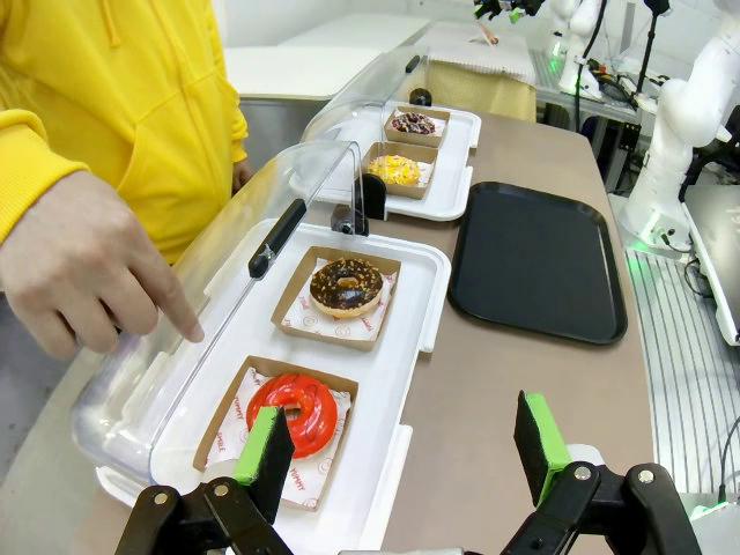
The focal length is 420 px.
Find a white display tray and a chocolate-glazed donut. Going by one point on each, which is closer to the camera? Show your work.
White display tray: at (350, 519), depth ≈ 35.6 cm
Chocolate-glazed donut: at (345, 288), depth ≈ 52.7 cm
Compare the depths: 35.6 < 52.7
Answer: white display tray
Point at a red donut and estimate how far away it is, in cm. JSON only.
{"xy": [298, 392], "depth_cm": 40.7}
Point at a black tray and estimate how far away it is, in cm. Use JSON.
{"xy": [533, 266], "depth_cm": 60.8}
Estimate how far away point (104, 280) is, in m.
0.194
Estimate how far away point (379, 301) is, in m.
0.539
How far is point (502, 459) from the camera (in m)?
0.407
